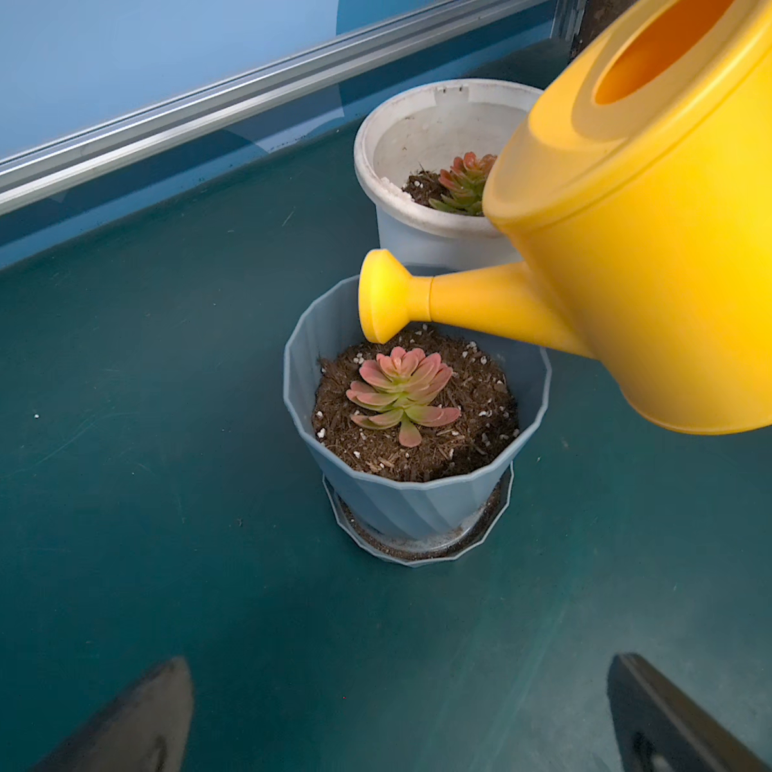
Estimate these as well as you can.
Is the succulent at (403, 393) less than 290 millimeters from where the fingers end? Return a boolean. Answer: true
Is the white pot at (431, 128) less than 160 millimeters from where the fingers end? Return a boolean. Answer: false
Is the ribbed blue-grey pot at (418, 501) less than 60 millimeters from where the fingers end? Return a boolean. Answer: false
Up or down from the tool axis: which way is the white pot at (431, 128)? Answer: up
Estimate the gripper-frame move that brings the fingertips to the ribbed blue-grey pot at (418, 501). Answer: right by 8 millimeters, down by 38 millimeters, forward by 101 millimeters
